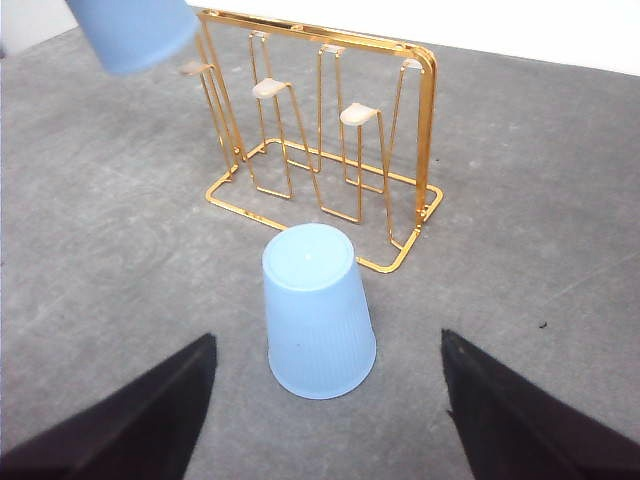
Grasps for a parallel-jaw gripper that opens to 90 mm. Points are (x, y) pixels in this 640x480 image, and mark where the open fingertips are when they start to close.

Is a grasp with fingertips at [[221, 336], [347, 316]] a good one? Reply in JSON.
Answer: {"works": false, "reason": "slips"}

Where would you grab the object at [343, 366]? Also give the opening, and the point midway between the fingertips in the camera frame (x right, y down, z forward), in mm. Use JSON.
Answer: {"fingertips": [[250, 308], [376, 285]], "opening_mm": 81, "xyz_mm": [-9, 37, 285]}

